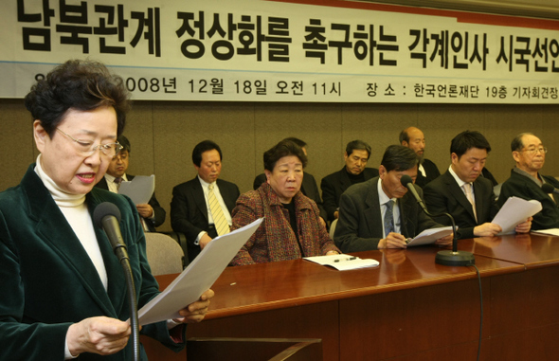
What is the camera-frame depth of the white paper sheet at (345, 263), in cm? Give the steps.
Opposite edges: (302, 258), (379, 264)
Real span parallel to the image plane: about 35.5 cm
Span in the image = sqrt((379 - 302)^2 + (264 - 258)^2) = 77 px
Focal length: about 530 px
Depth = focal length * real span / span in the image = 530 * 35.5 / 77 = 244.4 cm
